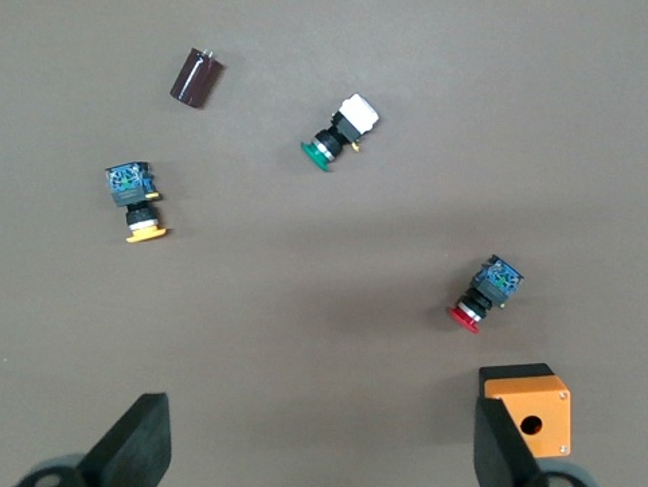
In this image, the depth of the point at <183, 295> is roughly 0.578 metres.
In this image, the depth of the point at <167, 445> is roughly 0.160 metres.
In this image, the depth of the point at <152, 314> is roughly 0.585 metres.
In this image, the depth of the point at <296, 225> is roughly 0.551 metres.
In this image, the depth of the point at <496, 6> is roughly 0.487 metres.
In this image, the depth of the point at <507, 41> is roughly 0.493 metres.
